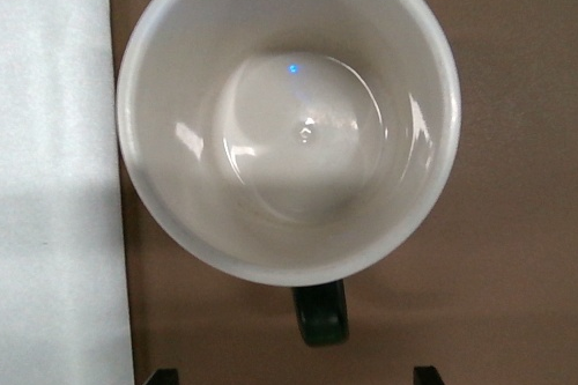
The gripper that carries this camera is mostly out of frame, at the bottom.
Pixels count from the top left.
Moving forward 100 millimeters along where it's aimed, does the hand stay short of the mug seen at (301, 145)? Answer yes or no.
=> no
